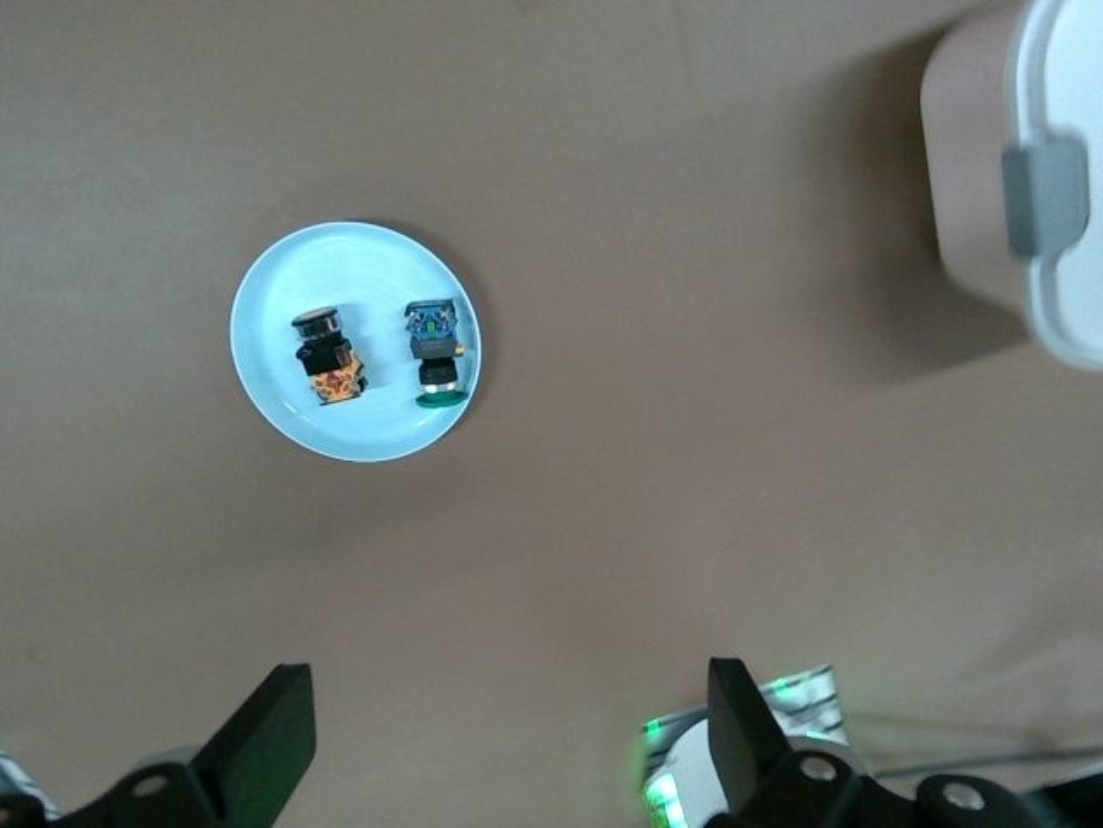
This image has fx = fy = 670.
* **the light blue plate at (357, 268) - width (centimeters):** 18.5
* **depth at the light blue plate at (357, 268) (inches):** 19.6
